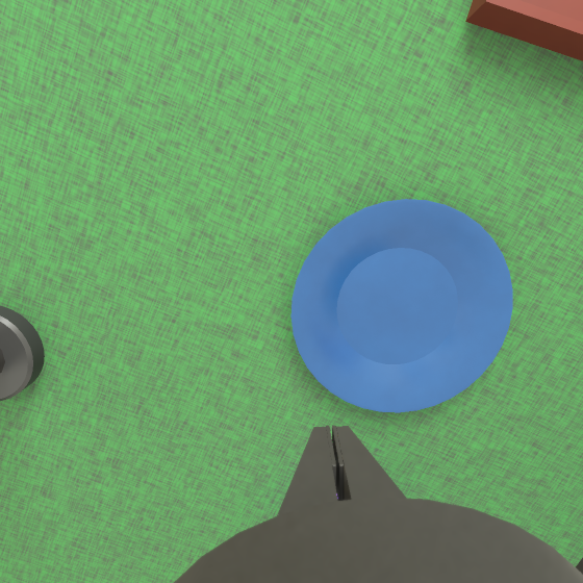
How far do the fingertips need to slide left or right to match up with the plate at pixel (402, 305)? Reply in plain English.
9.0 cm right, more or less.
How much further along its pointing direction must the tool tip go to reach the level of the plate? Reply in plain English.
24.2 cm forward.
Tell me how to nudge the arm so it's aiming right at pixel (72, 19). Reply in plain English.
Approximately 18.5 cm left and 21.4 cm up.
My fingers need to get to pixel (369, 68). Left or right, up or down, forward or back, by how much each? Reply in plain English.
The fingertips need to go 5.1 cm right, 18.0 cm up and 24.4 cm forward.
Up or down, in the image from the gripper's camera, to point the fingers at pixel (292, 245)? Reply in plain English.
Up, as the camera sees it.
Relative to my gripper, is pixel (292, 245) on the left or the right? Reply in plain English.
From what I can see, left.
Need depth of pixel (72, 19) from the camera. Reply in plain English.
Maybe 31.1 cm.
